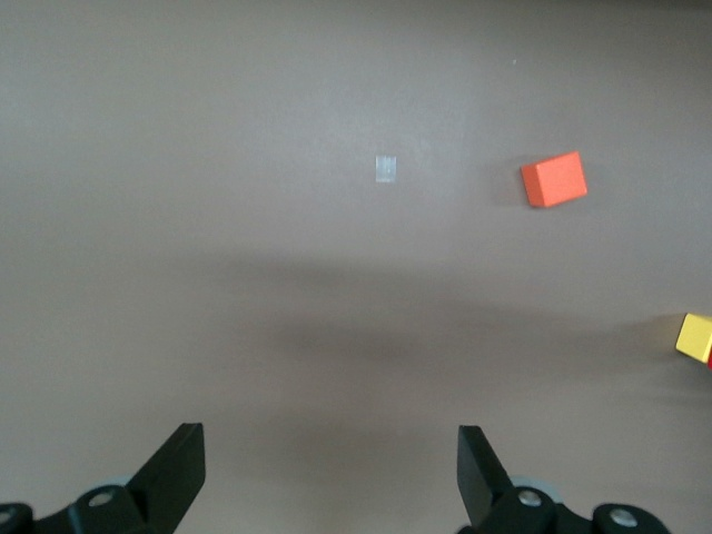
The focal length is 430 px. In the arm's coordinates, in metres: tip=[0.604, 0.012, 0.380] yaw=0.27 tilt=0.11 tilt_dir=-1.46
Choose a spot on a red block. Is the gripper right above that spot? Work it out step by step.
Red block: pixel (554, 180)
Where the gripper would land: (356, 260)
Offset right in the image ≈ 0.224 m
Offset up in the image ≈ 0.093 m
Image right, in the arm's axes = (cos(yaw), sin(yaw)) = (cos(0.27), sin(0.27)) = (0.964, 0.267)
Image up, in the arm's axes = (-sin(yaw), cos(yaw)) = (-0.267, 0.964)
Move = offset right * image right + offset up * image up = 0.224 * (0.964, 0.267) + 0.093 * (-0.267, 0.964) = (0.191, 0.149) m
New position = tip + move = (0.604, 0.012) + (0.191, 0.149) = (0.795, 0.161) m
Length of the move = sqrt(0.191^2 + 0.149^2) = 0.242 m
Lined up (within 0.02 m)? 0.242 >= 0.02, so no
